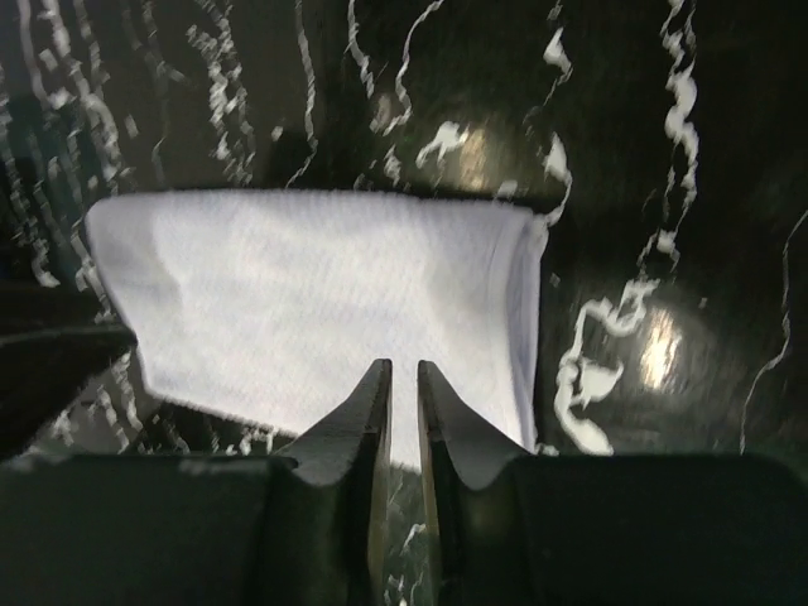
Question: I need the approach-axis distance from the fingertips to the white towel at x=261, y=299. Measure in mm.
Answer: Around 77 millimeters.

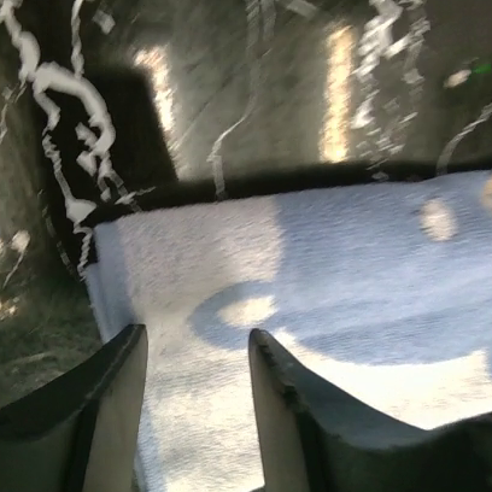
Question: I need the approach-axis distance from the fingertips to the towel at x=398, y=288. Measure in mm.
Answer: Around 26 millimeters.

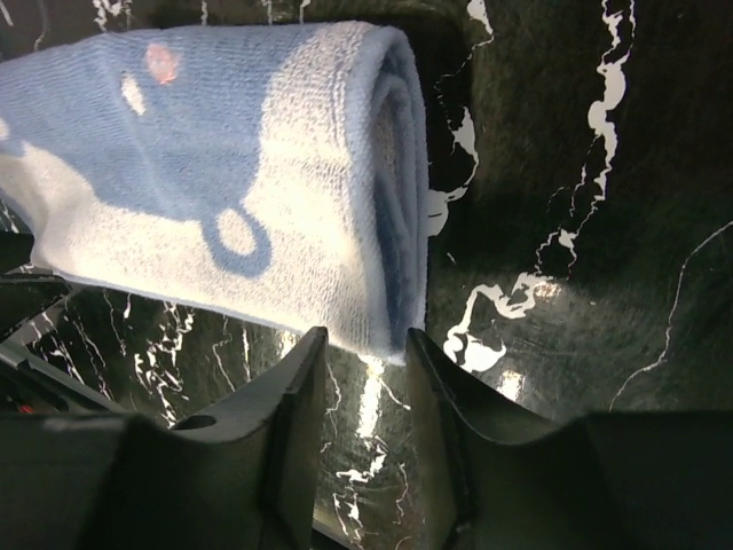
Question: I need the approach-axis distance from the fingertips to the blue towel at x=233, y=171. Measure in mm.
Answer: Around 45 millimeters.

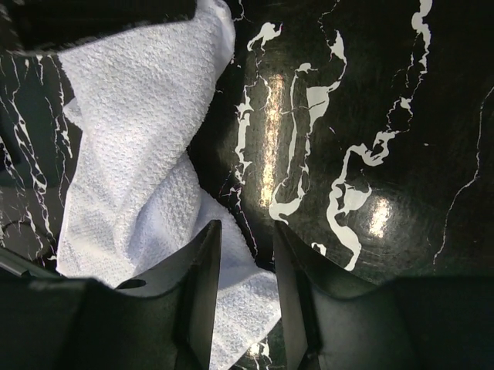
Question: I need the approach-axis distance from the fingertips to the towel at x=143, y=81. Measure in mm.
Answer: Around 77 millimeters.

